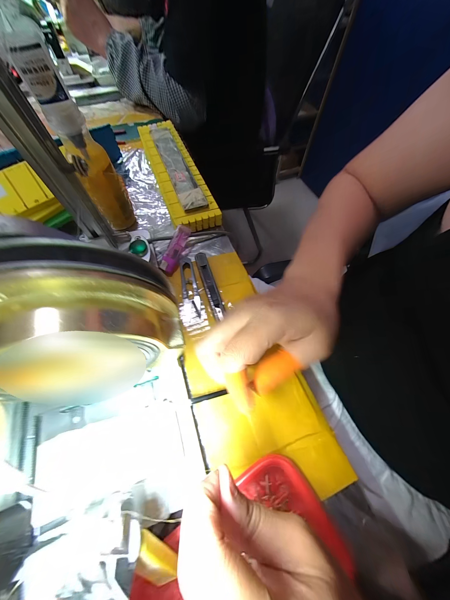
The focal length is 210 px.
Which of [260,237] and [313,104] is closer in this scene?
[313,104]

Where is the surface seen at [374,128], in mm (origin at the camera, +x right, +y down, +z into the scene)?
(893, -1022, 1253)

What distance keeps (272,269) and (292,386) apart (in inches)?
11.28

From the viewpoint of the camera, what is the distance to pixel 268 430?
0.725 feet

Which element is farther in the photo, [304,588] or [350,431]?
[350,431]

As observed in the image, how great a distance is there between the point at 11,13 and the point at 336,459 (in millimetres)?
1201

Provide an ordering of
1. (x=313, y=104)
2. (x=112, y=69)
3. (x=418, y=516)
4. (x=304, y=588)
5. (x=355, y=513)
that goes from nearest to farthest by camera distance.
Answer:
(x=304, y=588) < (x=355, y=513) < (x=418, y=516) < (x=112, y=69) < (x=313, y=104)

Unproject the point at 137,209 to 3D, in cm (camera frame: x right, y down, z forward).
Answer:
(-16.4, -17.1, 39.5)

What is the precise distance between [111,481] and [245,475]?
0.374 ft

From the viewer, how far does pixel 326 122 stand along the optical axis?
1.257 m

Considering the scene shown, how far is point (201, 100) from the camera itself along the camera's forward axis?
54.1 centimetres

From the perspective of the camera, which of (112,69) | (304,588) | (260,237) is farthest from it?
(260,237)

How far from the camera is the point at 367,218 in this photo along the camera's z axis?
0.843ft

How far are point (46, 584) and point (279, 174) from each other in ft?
5.849

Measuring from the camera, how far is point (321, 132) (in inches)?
51.15

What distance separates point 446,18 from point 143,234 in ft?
5.475

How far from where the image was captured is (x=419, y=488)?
10.48 inches

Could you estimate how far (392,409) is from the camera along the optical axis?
0.312 meters

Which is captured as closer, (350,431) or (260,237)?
(350,431)

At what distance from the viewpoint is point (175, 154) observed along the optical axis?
42.4cm

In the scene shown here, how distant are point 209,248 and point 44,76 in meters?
0.252

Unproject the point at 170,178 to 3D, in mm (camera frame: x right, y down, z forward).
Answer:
(-104, -229, 397)

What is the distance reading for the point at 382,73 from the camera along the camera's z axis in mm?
1072
